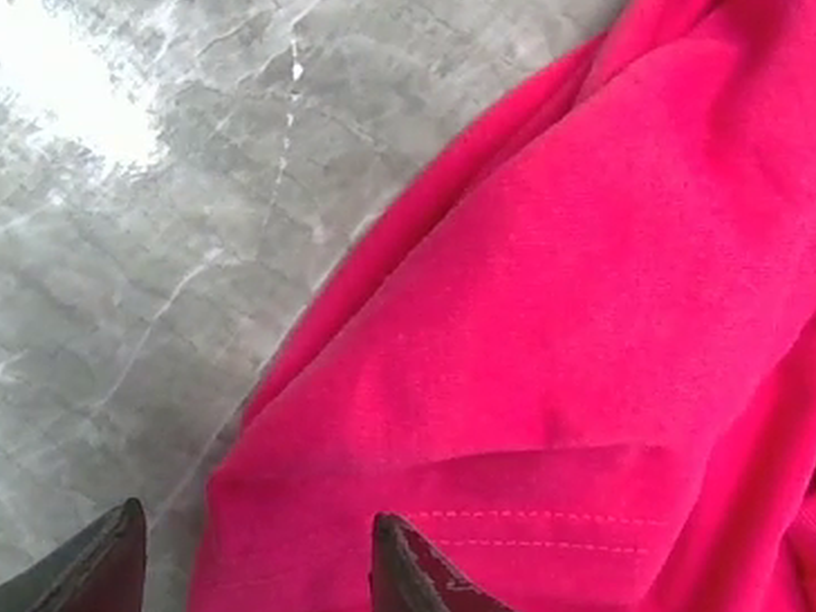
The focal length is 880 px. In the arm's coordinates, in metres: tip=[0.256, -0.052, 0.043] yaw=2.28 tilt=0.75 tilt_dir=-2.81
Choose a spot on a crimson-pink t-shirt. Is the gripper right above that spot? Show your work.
Crimson-pink t-shirt: at (653, 288)
Going straight down, the gripper lands at: (243, 518)
Error right in the picture ≈ 0.070 m
Error up in the picture ≈ 0.040 m
Picture right, in the arm's axes = (cos(yaw), sin(yaw)) = (cos(2.28), sin(2.28)) = (-0.651, 0.759)
Picture up, in the arm's axes = (-sin(yaw), cos(yaw)) = (-0.759, -0.651)
Move = error right · picture right + error up · picture up = 0.070 · (-0.651, 0.759) + 0.040 · (-0.759, -0.651) = (-0.076, 0.027) m
New position = tip + move = (0.256, -0.052) + (-0.076, 0.027) = (0.180, -0.025) m
Distance to move = √((-0.076)² + 0.027²) = 0.081 m
Lined up (within 0.02 m)? 0.081 ≥ 0.02, so no
